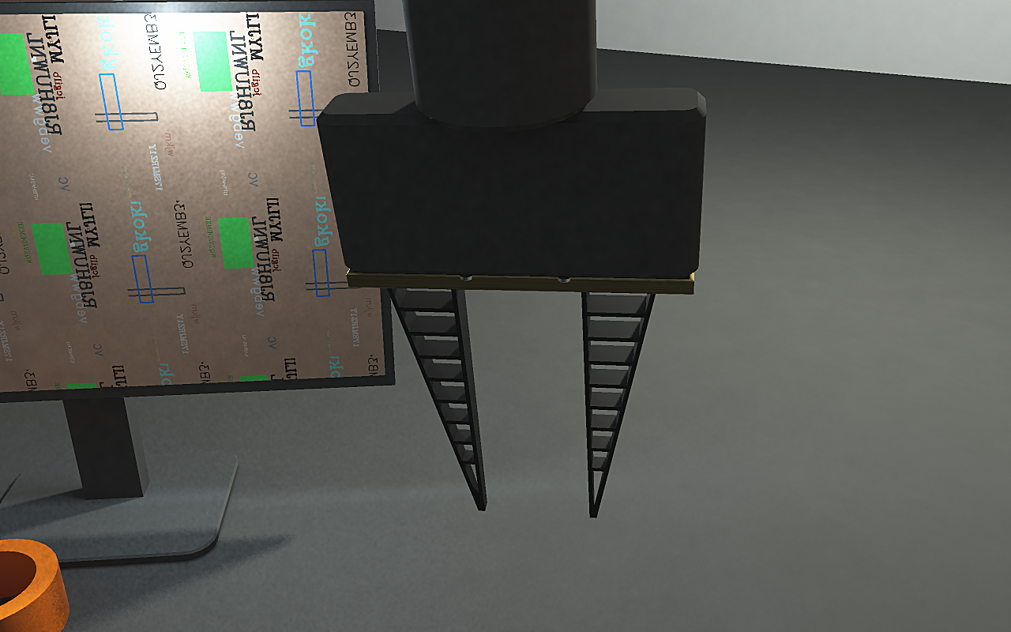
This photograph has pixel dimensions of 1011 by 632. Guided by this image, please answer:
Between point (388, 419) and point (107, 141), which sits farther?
point (388, 419)

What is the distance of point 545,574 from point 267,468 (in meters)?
0.33

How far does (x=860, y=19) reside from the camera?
10.129 ft

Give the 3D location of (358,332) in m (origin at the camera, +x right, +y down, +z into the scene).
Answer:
(-0.135, 0.015, 0.838)

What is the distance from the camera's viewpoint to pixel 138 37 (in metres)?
0.71

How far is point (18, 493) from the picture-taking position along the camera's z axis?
0.91m

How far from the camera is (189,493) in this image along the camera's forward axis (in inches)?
35.69

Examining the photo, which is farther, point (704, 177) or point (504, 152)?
point (704, 177)

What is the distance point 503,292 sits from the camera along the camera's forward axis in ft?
4.56

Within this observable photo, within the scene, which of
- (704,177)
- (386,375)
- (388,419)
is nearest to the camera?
(386,375)

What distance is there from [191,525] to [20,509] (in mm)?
174

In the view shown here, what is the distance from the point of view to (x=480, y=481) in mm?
380

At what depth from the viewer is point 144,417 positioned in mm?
1057

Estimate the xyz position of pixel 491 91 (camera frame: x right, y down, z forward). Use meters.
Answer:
(-0.004, -0.063, 0.258)

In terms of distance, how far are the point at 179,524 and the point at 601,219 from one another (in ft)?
2.29

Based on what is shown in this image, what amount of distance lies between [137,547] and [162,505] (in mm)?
64

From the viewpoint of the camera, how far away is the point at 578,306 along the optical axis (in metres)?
1.34
